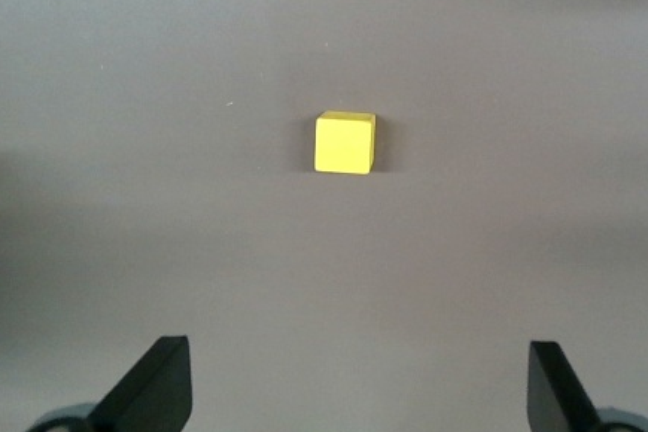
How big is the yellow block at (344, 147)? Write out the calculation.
Real size ≈ 5.6 cm
Endpoints: (343, 174), (346, 113)
Size in the image = √((346 − 343)² + (174 − 113)²) = 61 px
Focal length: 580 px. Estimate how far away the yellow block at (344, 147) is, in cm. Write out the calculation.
Depth = focal length × real size / size in the image = 580 × 5.6 / 61 = 53.2 cm
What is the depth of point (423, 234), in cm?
58.7
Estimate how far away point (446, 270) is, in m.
0.59
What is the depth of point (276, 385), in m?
0.63
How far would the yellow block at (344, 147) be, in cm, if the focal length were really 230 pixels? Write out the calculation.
Depth = focal length × real size / size in the image = 230 × 5.6 / 61 = 21.1 cm
